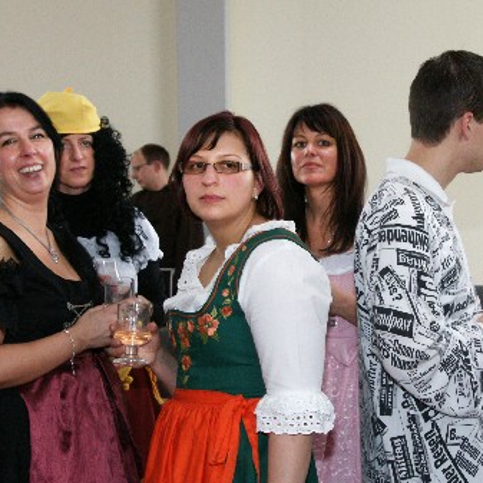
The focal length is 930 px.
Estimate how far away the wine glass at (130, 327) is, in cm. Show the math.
Opposite edges: (132, 296), (131, 367)
Physical size ≈ 14.2 cm
Size in the image = √((132 − 131)² + (367 − 296)²) = 71 px
Distance = focal length × physical size ÷ size in the image = 930 × 14.2 ÷ 71 = 186.0 cm
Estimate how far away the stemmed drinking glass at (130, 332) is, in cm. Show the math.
Opposite edges: (132, 297), (131, 367)
Physical size ≈ 14.2 cm
Size in the image = √((132 − 131)² + (367 − 297)²) = 70 px
Distance = focal length × physical size ÷ size in the image = 930 × 14.2 ÷ 70 = 188.7 cm
